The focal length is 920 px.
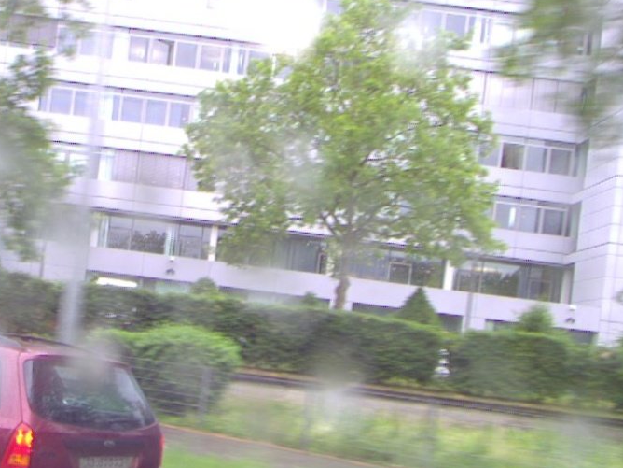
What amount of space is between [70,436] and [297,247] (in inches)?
2152

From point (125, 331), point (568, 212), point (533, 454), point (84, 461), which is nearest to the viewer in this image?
point (84, 461)

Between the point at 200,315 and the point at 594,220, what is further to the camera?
the point at 594,220

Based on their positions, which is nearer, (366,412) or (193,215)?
(366,412)

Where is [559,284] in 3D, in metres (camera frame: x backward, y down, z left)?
(-64.03, 3.39, -16.31)

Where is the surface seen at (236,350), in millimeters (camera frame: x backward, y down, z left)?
(-21609, 2635, 1801)

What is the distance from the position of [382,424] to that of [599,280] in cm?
3693

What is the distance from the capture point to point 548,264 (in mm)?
60081

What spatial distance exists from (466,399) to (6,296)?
528 inches

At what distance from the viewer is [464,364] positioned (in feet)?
89.7

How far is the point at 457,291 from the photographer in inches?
2079

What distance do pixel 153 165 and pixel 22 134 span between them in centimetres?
4377

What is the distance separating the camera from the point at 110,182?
2256 inches

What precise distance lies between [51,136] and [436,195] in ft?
61.0

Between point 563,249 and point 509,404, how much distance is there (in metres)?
35.2

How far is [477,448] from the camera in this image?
57.7 ft

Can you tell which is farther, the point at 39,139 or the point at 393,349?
the point at 393,349

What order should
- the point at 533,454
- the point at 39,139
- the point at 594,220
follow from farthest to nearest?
the point at 594,220 → the point at 533,454 → the point at 39,139

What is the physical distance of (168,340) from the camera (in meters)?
20.6

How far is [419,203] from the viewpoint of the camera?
104 feet

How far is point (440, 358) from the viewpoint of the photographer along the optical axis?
26740mm

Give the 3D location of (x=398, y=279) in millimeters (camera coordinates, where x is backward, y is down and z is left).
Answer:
(-65312, 3156, -5902)

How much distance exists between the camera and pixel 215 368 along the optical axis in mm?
20666
